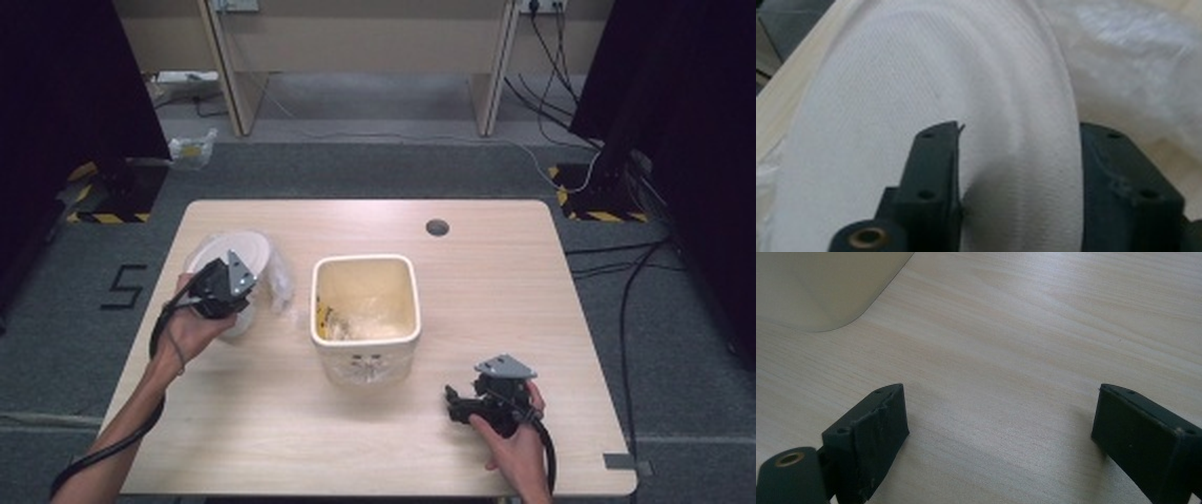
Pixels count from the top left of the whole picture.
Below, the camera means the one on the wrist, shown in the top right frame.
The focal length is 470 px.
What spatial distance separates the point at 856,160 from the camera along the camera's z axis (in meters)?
0.173

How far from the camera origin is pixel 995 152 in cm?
11.0

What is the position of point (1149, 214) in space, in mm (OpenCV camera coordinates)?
(27, 14, 73)

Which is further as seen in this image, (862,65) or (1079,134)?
(862,65)

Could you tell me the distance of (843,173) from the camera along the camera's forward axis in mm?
177

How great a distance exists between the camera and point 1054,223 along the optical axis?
0.093 metres

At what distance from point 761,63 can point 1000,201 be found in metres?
1.615

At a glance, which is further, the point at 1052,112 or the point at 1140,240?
the point at 1052,112

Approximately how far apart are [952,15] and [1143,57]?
0.265ft

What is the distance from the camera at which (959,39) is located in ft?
0.462

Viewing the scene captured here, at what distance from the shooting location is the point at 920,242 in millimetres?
77

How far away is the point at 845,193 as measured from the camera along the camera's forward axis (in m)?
0.173

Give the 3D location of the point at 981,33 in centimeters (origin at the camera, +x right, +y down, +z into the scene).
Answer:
(0.1, -2.6, 13.2)

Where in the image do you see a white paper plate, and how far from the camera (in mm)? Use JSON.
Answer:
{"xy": [925, 76], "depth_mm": 153}

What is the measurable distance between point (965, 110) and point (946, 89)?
0.051 ft

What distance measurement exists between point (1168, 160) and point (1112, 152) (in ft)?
0.305

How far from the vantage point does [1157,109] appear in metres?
0.174

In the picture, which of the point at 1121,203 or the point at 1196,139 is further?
the point at 1196,139
